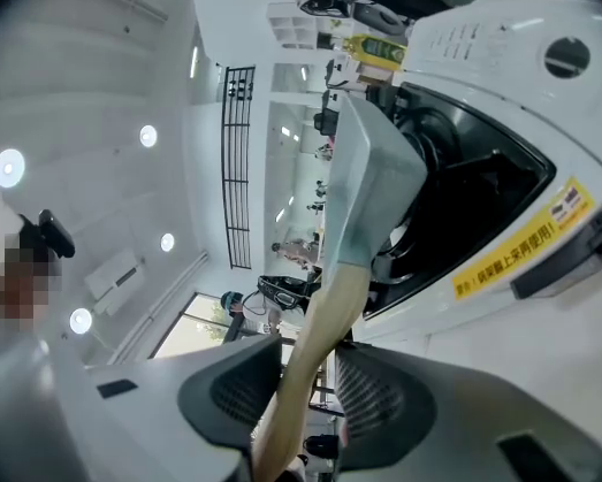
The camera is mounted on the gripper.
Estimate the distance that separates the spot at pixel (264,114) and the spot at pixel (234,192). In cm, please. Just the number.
220.4

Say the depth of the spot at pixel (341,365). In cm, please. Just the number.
8.1

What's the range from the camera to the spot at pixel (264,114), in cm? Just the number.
363.0

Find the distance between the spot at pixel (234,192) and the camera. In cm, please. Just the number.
468.1

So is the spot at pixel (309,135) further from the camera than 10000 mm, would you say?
Nope

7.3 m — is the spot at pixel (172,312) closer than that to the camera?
Yep

